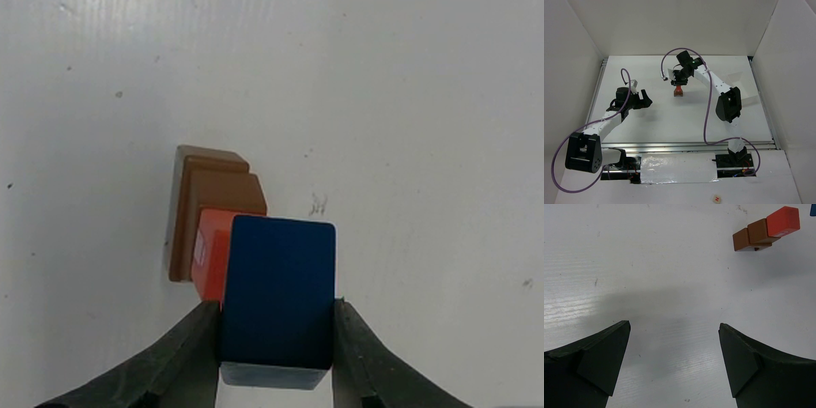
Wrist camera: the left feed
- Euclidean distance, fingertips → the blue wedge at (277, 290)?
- 0.010 m
